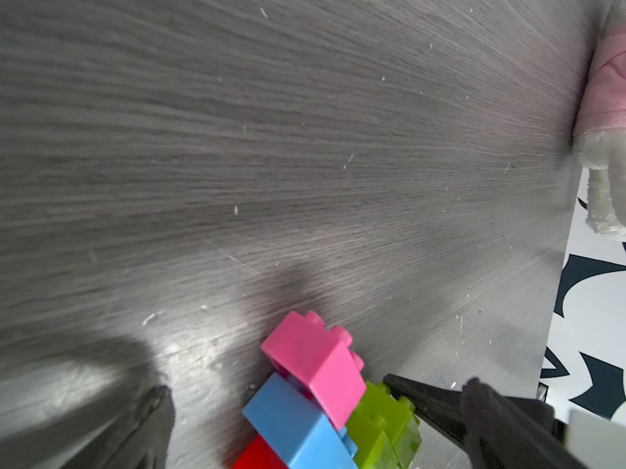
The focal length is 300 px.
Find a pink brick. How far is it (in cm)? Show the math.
Pixel: (308, 351)
Endpoints: (282, 322), (360, 398)
Size in pixels = √((360 - 282)² + (398 - 322)²) = 109 px
Physical size ≈ 4.2 cm
Depth = focal length × physical size / size in pixels = 300 × 4.2 / 109 = 11.6 cm
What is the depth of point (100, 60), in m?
0.076
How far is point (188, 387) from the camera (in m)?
0.108
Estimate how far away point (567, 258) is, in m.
0.559
